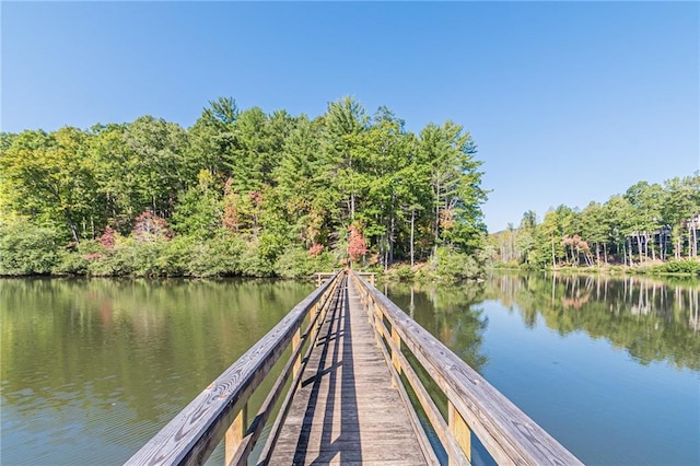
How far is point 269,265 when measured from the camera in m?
27.2

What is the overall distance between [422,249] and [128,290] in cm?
2354

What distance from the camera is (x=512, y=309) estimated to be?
653 inches

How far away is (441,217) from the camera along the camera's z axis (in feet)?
97.8

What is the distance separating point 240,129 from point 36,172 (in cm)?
2008

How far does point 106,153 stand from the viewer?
3375cm

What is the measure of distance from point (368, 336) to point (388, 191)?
2199 centimetres

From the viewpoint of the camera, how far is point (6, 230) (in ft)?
93.9

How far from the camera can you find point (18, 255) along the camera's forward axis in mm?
28375

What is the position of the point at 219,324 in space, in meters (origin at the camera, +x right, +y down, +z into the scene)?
(-4.95, 3.46, 11.95)

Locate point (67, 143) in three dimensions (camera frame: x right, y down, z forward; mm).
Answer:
(-31509, -9934, 35156)

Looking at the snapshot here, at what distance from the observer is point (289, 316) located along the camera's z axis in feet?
9.87

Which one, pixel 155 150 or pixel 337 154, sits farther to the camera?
pixel 155 150

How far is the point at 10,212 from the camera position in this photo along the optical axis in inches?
1256

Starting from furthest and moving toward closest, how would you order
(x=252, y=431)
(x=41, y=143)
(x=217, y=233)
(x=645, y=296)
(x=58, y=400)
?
(x=41, y=143) → (x=217, y=233) → (x=645, y=296) → (x=58, y=400) → (x=252, y=431)

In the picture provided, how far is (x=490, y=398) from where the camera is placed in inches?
46.7

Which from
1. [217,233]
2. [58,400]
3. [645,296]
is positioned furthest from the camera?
[217,233]

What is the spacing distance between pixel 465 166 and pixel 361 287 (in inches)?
1001

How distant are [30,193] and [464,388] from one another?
44.2 m

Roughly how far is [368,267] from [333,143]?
11318 mm

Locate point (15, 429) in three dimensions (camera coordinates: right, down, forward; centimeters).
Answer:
(-594, 349, 561)

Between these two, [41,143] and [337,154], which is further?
[41,143]

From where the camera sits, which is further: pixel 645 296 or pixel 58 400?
pixel 645 296
